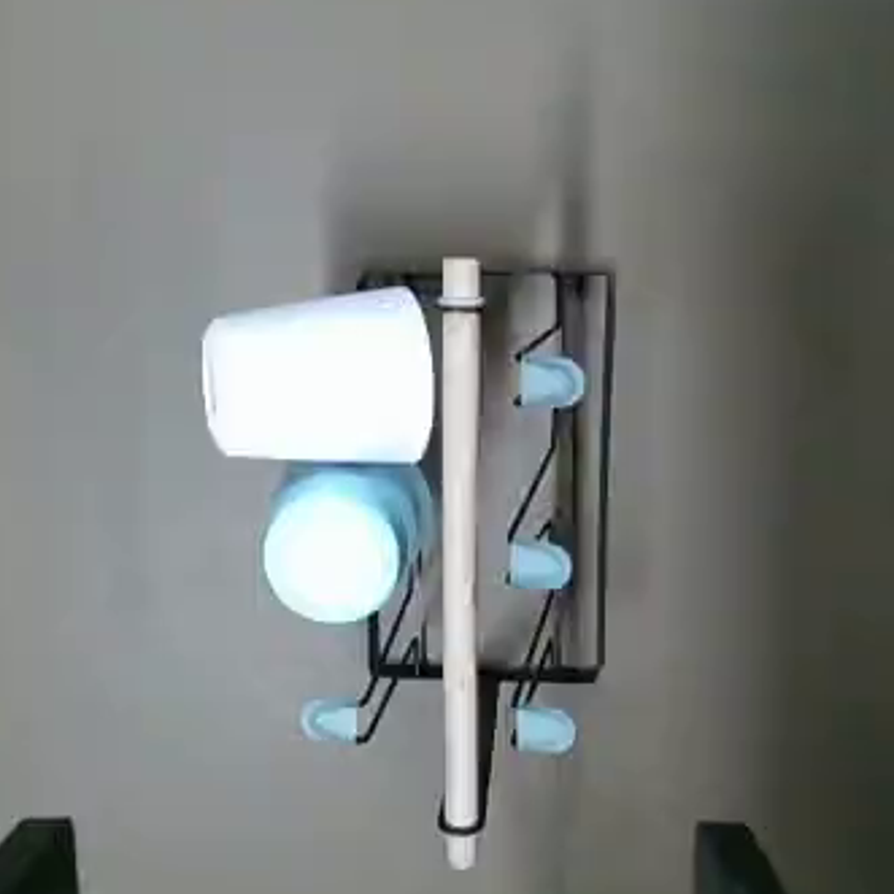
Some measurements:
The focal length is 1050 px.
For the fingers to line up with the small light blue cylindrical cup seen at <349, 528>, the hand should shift 3.6 cm to the left.
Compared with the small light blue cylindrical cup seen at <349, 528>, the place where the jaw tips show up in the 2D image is lower.
